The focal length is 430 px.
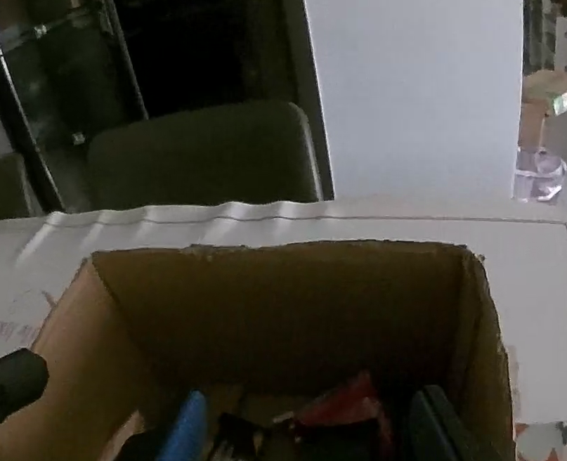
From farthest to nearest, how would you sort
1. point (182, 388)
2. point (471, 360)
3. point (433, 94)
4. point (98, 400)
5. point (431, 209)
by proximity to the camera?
point (433, 94) > point (431, 209) > point (182, 388) > point (98, 400) > point (471, 360)

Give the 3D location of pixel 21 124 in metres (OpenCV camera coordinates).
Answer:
(-1.206, -0.515, 1.696)

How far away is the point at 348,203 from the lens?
0.538 m

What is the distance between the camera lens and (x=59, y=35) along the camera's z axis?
141.8cm

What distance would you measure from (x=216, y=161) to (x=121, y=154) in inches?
6.40

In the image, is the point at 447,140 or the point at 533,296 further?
the point at 447,140

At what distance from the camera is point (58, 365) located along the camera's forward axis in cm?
21.9

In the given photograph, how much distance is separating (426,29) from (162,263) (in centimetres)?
109.0

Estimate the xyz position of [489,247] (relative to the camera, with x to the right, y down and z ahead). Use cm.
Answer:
(21.6, 1.5, 42.0)

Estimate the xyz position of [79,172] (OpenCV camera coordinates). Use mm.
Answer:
(-930, -282, 1818)

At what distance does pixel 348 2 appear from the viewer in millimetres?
1059

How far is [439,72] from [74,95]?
1.377 metres

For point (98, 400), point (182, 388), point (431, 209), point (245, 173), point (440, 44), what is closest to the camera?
point (98, 400)

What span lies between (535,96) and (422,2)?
734 millimetres

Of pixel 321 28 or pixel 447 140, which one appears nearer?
pixel 321 28

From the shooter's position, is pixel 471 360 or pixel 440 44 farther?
pixel 440 44

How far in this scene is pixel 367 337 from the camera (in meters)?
0.255

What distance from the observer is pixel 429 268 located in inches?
8.39

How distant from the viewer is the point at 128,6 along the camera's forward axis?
1331 millimetres

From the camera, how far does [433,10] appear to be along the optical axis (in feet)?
3.330

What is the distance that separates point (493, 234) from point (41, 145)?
6.333 feet

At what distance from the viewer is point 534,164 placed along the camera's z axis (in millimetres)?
1428

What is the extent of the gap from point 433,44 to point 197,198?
2.761 feet
